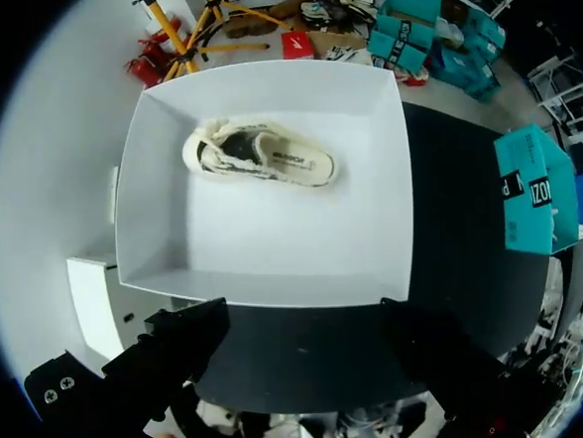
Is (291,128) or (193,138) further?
(291,128)

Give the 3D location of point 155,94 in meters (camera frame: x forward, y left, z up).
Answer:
(0.239, 0.221, 0.201)

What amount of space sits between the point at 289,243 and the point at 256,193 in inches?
3.94

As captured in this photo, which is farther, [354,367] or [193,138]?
[354,367]

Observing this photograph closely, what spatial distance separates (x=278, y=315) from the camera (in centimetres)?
34.0

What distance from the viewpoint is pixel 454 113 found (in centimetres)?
106.5

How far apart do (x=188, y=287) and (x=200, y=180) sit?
0.642 feet

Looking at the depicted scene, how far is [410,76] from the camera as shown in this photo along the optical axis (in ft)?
3.239

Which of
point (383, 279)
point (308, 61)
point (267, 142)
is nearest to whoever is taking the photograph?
point (308, 61)

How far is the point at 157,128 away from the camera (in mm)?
275

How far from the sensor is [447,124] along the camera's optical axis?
1.104 feet

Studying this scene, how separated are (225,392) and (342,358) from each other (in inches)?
11.22

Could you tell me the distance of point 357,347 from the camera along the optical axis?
32.9 cm

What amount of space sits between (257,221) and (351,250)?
163 mm

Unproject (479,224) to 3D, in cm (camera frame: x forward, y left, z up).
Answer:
(32.3, -41.1, -0.6)

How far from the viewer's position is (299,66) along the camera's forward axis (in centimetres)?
22.3

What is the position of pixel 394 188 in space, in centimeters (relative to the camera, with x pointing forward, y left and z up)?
(24.4, -13.1, 4.1)

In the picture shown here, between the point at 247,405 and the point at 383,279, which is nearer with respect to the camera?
the point at 383,279

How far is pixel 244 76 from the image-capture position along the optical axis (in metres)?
0.242

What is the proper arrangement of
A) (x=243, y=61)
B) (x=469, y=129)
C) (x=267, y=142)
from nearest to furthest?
(x=267, y=142), (x=469, y=129), (x=243, y=61)

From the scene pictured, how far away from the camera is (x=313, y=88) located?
27.5 centimetres

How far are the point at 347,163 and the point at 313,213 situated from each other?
10.4 centimetres

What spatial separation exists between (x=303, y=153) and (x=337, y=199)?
0.304ft
